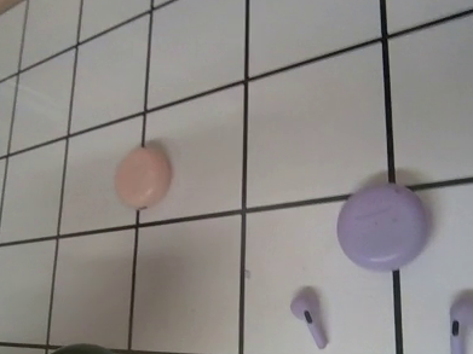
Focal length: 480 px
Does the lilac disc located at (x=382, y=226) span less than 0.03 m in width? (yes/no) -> No.
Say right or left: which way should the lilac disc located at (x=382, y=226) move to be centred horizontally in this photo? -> Left.
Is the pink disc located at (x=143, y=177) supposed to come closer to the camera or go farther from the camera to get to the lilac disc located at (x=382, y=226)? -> Closer.
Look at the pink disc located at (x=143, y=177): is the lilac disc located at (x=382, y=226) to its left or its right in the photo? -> Right.
